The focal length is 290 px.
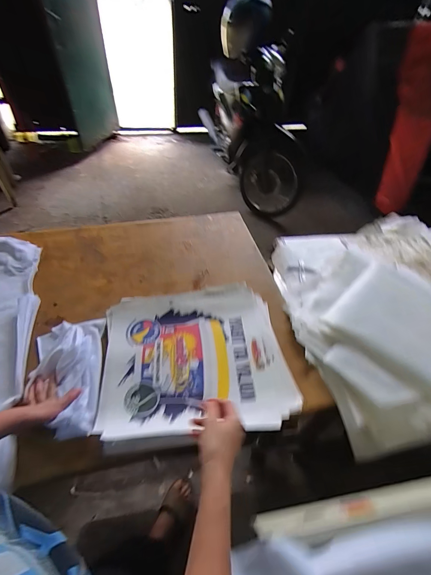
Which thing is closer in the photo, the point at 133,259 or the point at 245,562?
the point at 245,562

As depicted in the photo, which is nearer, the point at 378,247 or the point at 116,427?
the point at 116,427

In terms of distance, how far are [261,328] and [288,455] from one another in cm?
66.0

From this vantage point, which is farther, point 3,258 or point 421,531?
point 3,258

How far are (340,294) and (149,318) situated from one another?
53.0 cm

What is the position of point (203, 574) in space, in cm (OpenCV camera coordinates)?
(-1.2, 29.2, 29.9)

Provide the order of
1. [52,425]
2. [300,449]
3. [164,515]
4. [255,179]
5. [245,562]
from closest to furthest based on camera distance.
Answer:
[245,562], [52,425], [164,515], [300,449], [255,179]

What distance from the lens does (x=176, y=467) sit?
1.208m

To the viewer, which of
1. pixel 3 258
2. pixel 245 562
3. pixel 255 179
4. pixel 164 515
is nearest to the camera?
pixel 245 562

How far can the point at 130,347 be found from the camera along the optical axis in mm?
705

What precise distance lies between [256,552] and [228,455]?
0.136 m

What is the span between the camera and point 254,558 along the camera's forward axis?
38.5 cm

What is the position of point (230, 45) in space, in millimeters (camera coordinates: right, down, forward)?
(93, -1477, 1790)

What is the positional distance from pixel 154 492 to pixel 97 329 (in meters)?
0.791

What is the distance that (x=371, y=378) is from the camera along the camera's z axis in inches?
26.08

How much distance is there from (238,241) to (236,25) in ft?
5.186

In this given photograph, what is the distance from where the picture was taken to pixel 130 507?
1.105 metres

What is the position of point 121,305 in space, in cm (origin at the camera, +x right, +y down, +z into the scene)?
(-24.8, 4.7, 77.7)

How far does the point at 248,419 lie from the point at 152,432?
0.640ft

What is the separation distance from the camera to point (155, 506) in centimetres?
110.4

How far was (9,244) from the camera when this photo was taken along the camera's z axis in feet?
2.900

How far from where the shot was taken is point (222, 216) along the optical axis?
1.103 meters

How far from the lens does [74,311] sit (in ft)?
2.591
